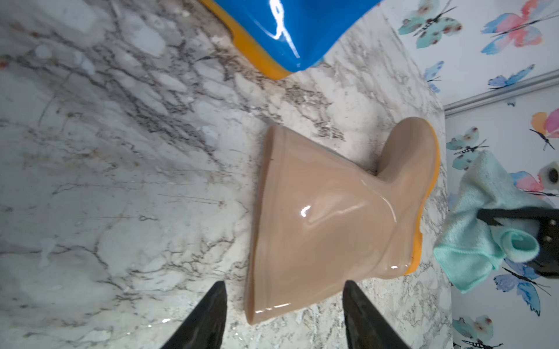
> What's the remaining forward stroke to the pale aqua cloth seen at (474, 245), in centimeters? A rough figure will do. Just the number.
14
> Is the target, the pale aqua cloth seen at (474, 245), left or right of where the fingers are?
right
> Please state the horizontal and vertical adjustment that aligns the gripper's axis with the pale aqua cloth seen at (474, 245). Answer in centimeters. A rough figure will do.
right: 26, then down: 11
